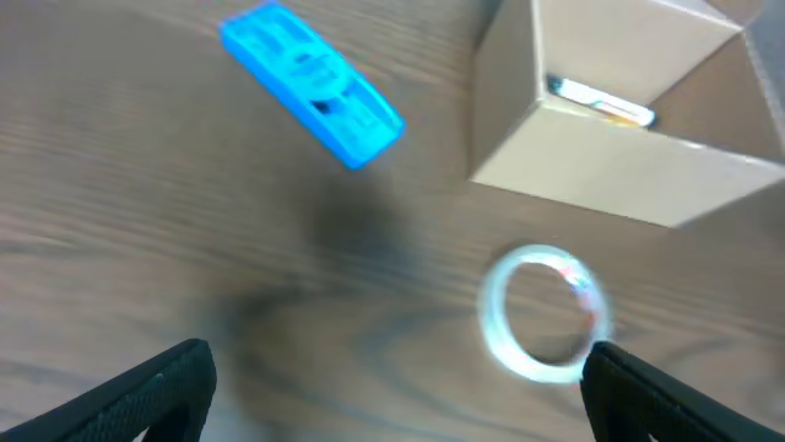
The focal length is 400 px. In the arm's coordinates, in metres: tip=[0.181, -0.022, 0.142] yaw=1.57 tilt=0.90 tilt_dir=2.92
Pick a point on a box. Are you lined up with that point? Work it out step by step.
Box: pixel (664, 53)
Where the gripper would land if lowered straight down: (323, 381)
Error right in the picture ~ 0.263 m
Error up in the picture ~ 0.261 m
Picture right, in the arm's axes = (cos(yaw), sin(yaw)) = (cos(1.57), sin(1.57)) = (0.001, 1.000)
Picture up, in the arm's axes = (-sin(yaw), cos(yaw)) = (-1.000, 0.001)
Move = error right * picture right + error up * picture up = 0.263 * (0.001, 1.000) + 0.261 * (-1.000, 0.001) = (-0.261, 0.263) m
Goal = tip + move = (0.181, -0.022) + (-0.261, 0.263) = (-0.080, 0.241) m
Distance to move = sqrt((-0.261)**2 + 0.263**2) = 0.371 m
Lined up (within 0.02 m)? 0.371 >= 0.02, so no
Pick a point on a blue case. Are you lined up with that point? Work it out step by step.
Blue case: pixel (290, 59)
Where the gripper would land if lowered straight down: (323, 381)
Error right in the picture ~ -0.042 m
Error up in the picture ~ 0.209 m
Picture right, in the arm's axes = (cos(yaw), sin(yaw)) = (cos(1.57), sin(1.57)) = (0.001, 1.000)
Picture up, in the arm's axes = (-sin(yaw), cos(yaw)) = (-1.000, 0.001)
Move = error right * picture right + error up * picture up = -0.042 * (0.001, 1.000) + 0.209 * (-1.000, 0.001) = (-0.209, -0.042) m
Goal = tip + move = (0.181, -0.022) + (-0.209, -0.042) = (-0.028, -0.064) m
Distance to move = sqrt((-0.209)**2 + (-0.042)**2) = 0.213 m
Lined up (within 0.02 m)? 0.213 >= 0.02, so no
